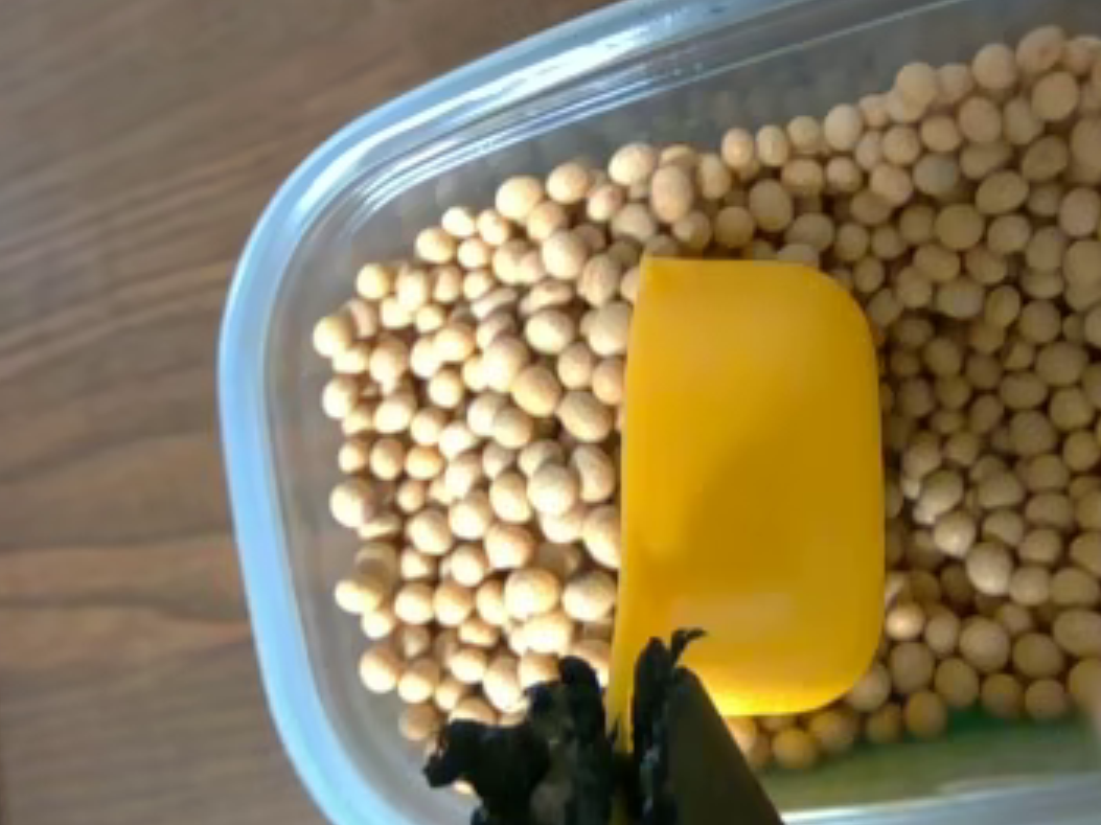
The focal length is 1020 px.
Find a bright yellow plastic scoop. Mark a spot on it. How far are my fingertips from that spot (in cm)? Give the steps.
Where the fingertips would meet: at (590, 773), depth ≈ 9.5 cm
Bright yellow plastic scoop: at (751, 399), depth ≈ 13.1 cm
Forward = object depth − fingertip depth = 13.1 − 9.5 = 3.6 cm
Right of the fingertips ≈ 2.1 cm
Down from the fingertips ≈ -3.5 cm
Total distance = √(forward² + right² + down²) = √(3.6² + 2.1² + (-3.5)²) = 5.4 cm
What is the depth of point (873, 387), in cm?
13.7
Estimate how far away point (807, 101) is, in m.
0.147
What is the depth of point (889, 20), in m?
0.135
